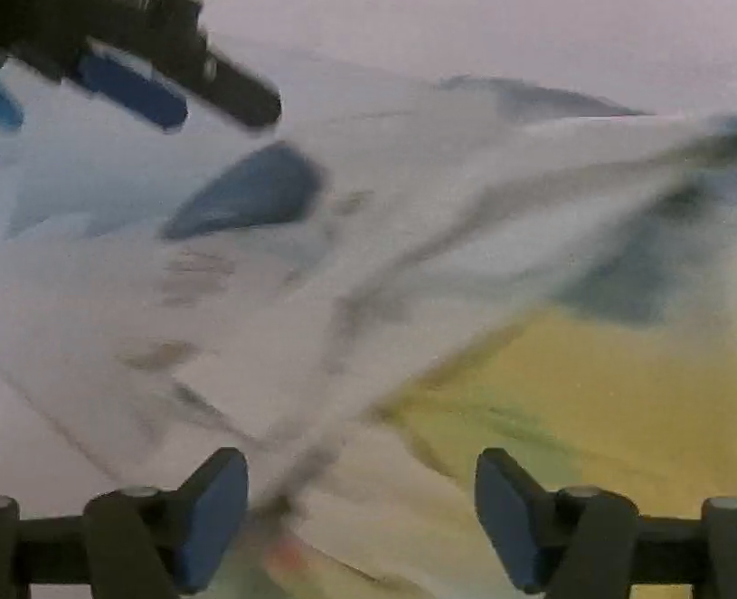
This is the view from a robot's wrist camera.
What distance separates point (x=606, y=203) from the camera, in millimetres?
302 mm.
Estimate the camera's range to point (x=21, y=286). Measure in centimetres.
35.3 cm.
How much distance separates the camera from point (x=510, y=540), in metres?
0.098 m.
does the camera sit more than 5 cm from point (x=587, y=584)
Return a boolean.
True
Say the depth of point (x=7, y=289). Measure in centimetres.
35.3 cm.
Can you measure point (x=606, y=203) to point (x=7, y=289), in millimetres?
329 mm.
